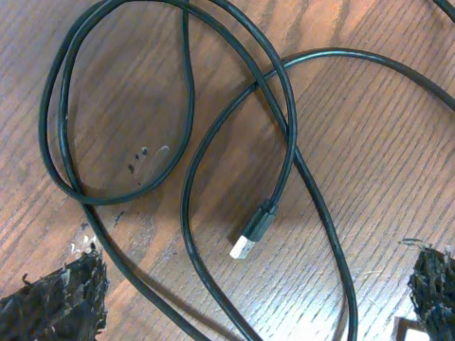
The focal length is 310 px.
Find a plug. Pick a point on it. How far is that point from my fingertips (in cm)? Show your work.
Where the fingertips would meet: pixel (252, 282), depth: about 9.5 cm
Plug: pixel (263, 218), depth: about 16.1 cm
Ahead = object depth - fingertip depth = 16.1 - 9.5 = 6.6 cm
Right of the fingertips: about 0.5 cm
Down from the fingertips: about -0.9 cm
Straight-line distance = sqrt(ahead^2 + right^2 + down^2) = sqrt(6.6^2 + 0.5^2 + (-0.9)^2) = 6.7 cm
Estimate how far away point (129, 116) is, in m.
0.183
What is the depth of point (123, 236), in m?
0.174
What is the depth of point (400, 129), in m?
0.175
